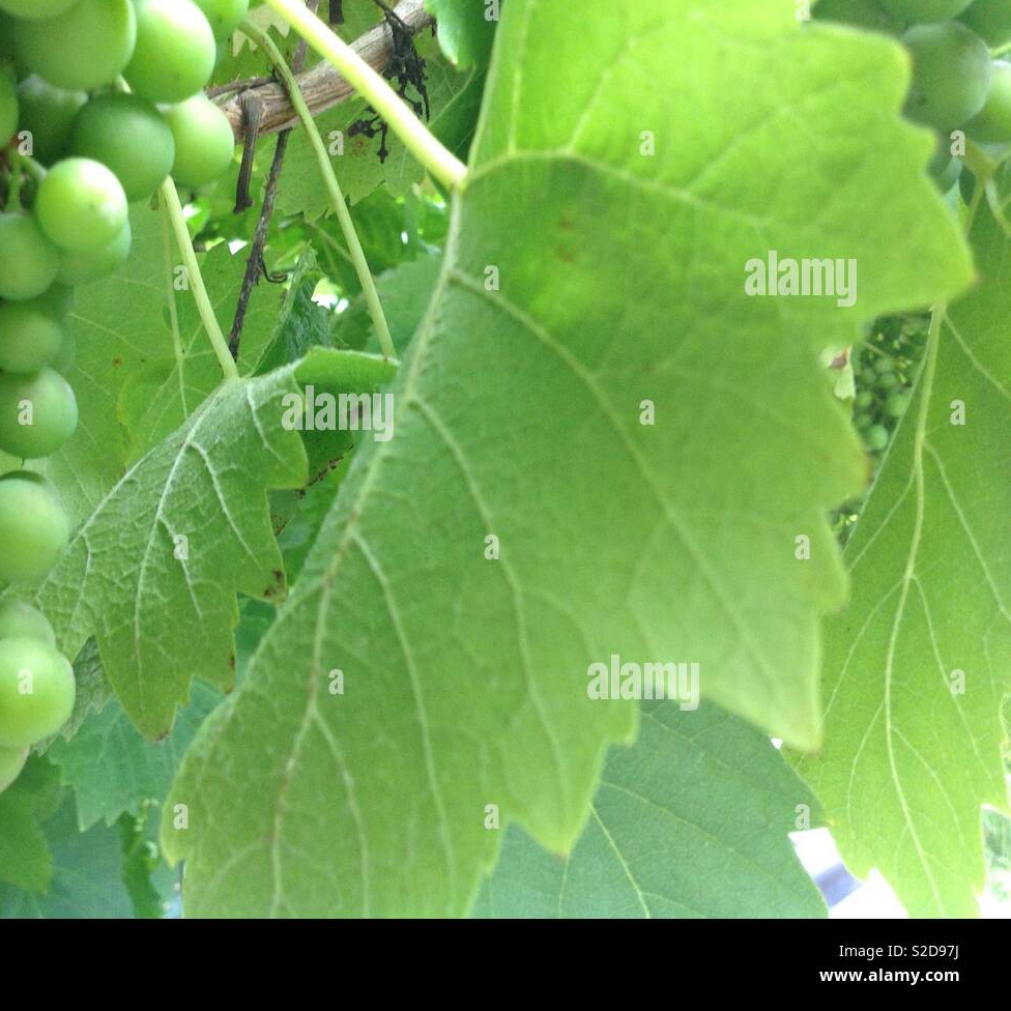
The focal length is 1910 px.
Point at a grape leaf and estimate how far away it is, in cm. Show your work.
Pixel: (190, 543)
Edges: (107, 671), (314, 351)
Size in the image = √((314 - 107)² + (671 - 351)²) = 381 px
True size ≈ 5.1 cm
Depth = focal length × true size / size in the image = 1910 × 5.1 / 381 = 25.6 cm
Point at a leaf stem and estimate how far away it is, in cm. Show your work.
Pixel: (329, 184)
Edges: (247, 20), (397, 356)
Size in the image = √((397 - 247)² + (356 - 20)²) = 368 px
True size ≈ 5.3 cm
Depth = focal length × true size / size in the image = 1910 × 5.3 / 368 = 27.5 cm
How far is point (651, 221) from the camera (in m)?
0.19
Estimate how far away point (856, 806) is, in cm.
28.1
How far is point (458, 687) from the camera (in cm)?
19.9
